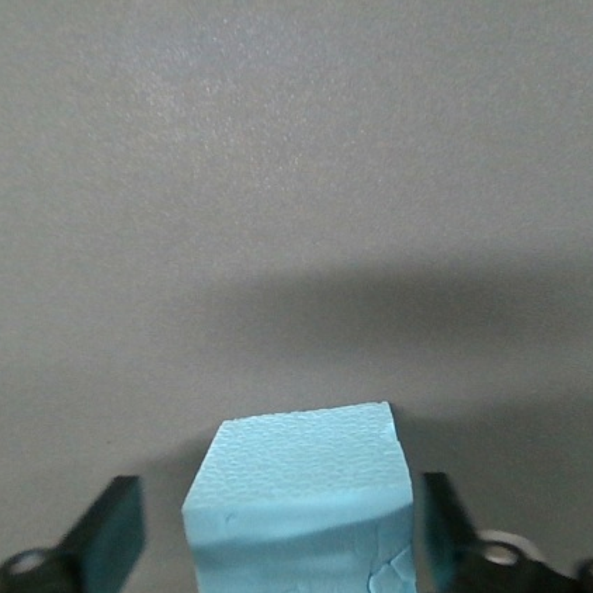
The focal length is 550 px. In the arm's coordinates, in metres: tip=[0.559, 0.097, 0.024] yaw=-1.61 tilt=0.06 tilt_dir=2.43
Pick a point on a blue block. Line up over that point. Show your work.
Blue block: at (301, 516)
Spot straight below the gripper: (283, 515)
Error right in the picture ≈ 0.008 m
Error up in the picture ≈ 0.017 m
Picture right, in the arm's axes = (cos(yaw), sin(yaw)) = (cos(-1.61), sin(-1.61)) = (-0.039, -0.999)
Picture up, in the arm's axes = (-sin(yaw), cos(yaw)) = (0.999, -0.039)
Move = error right * picture right + error up * picture up = 0.008 * (-0.039, -0.999) + 0.017 * (0.999, -0.039) = (0.017, -0.009) m
Goal = tip + move = (0.559, 0.097) + (0.017, -0.009) = (0.576, 0.088) m
Length of the move = sqrt(0.017^2 + (-0.009)^2) = 0.019 m
Lined up before the move (within 0.02 m)? 0.019 < 0.02, so yes
